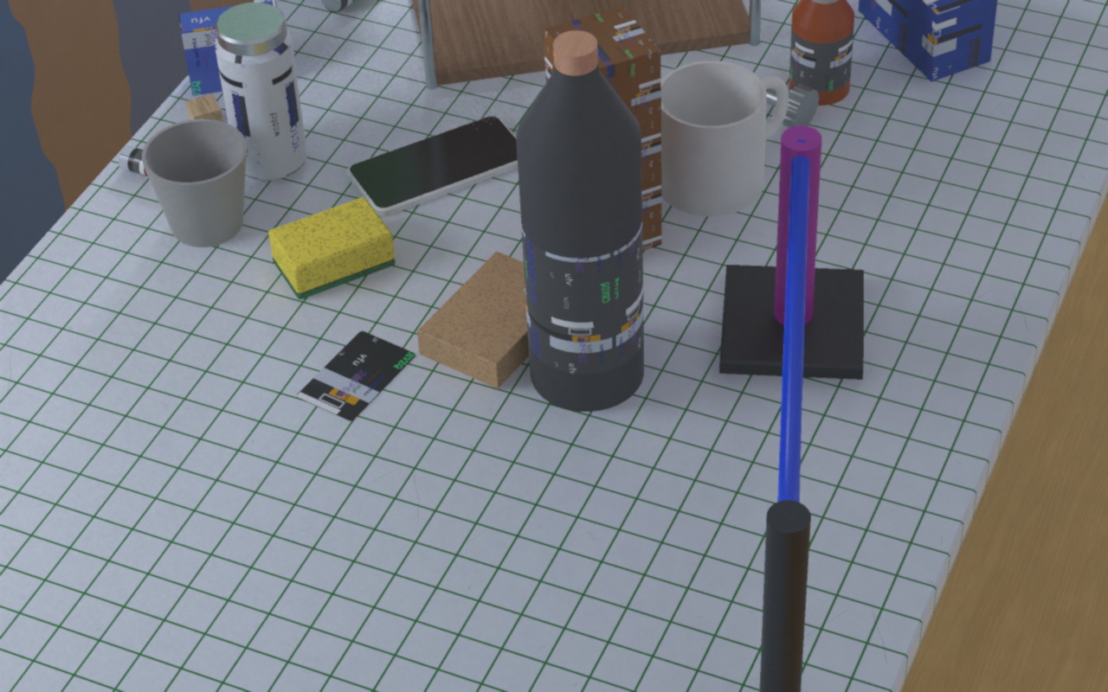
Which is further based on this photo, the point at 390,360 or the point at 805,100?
the point at 805,100

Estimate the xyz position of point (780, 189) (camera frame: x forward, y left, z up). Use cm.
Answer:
(173.3, -16.7, 11.6)

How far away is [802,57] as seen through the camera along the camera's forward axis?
2010 mm

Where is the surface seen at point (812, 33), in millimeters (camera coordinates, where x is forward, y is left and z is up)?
(1988, -219, 265)

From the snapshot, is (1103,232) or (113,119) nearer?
(113,119)

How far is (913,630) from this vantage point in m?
1.611

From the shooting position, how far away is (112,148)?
2582mm

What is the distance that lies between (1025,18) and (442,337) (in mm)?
668

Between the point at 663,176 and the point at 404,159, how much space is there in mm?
225

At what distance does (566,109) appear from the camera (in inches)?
63.19

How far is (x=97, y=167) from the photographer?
100.91 inches

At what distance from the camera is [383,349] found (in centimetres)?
183.3

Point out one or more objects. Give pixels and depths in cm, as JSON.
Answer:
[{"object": "phone", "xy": [435, 165], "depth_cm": 198.4}, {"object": "card", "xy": [356, 375], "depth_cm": 181.2}]

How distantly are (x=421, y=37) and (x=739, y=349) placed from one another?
17.53 inches

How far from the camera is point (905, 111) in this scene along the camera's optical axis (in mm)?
2028

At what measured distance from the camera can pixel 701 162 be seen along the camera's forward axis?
189.8cm

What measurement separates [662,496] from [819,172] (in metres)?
0.264

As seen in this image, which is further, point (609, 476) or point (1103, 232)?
point (1103, 232)
